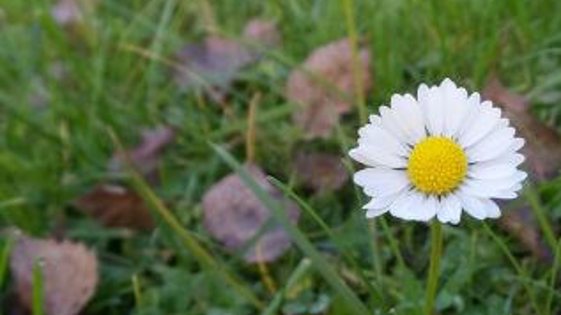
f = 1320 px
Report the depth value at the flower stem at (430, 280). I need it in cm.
18.8
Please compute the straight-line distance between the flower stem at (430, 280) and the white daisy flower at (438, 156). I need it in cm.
1.8
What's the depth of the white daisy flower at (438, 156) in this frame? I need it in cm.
18.4
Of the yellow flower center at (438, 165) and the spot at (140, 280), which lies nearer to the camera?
yellow flower center at (438, 165)
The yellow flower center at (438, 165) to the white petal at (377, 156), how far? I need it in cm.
0.9
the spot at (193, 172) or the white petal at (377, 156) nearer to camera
white petal at (377, 156)
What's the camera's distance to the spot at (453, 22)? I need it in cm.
28.0
